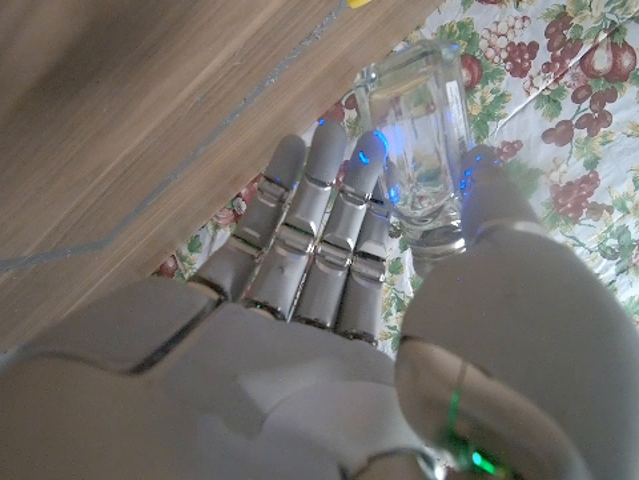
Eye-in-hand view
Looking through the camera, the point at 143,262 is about 543mm away.
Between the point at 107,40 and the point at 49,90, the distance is 38mm.
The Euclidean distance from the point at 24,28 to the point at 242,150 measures 290mm.
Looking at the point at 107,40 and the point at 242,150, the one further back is the point at 242,150.
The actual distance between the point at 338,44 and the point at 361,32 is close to 40mm.
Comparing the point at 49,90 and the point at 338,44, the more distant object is the point at 338,44.
